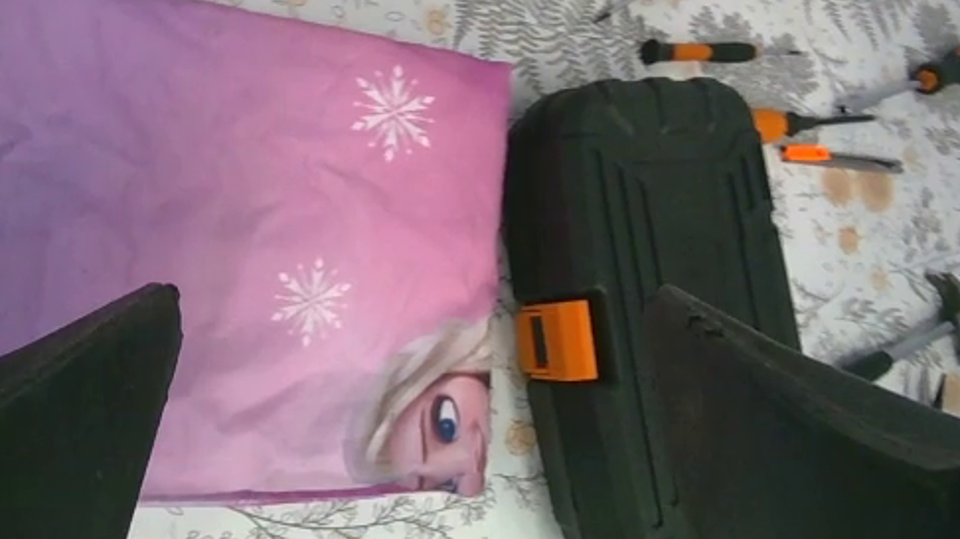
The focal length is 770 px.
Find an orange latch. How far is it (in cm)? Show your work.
Position in the image: (552, 330)
Edges: (551, 302), (559, 379)
Size in pixels = √((559 - 551)² + (379 - 302)²) = 77 px
Actual size ≈ 3.6 cm
Distance from the camera = focal length · actual size / size in pixels = 770 · 3.6 / 77 = 36.0 cm
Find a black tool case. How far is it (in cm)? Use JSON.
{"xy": [635, 180], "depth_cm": 37.0}
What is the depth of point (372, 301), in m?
0.336
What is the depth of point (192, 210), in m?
0.308
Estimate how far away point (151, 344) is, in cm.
13.3
